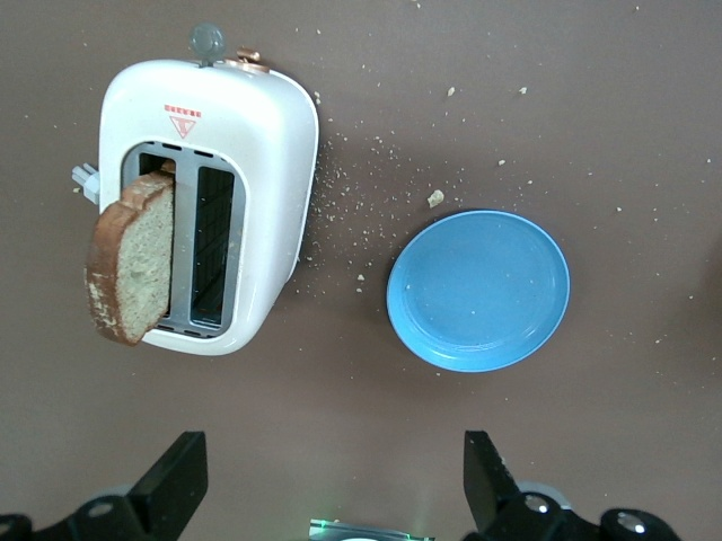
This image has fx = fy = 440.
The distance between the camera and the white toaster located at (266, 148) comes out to 29.3 centimetres.
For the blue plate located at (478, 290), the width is 19.9 centimetres.
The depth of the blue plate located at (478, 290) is 49.6 centimetres.
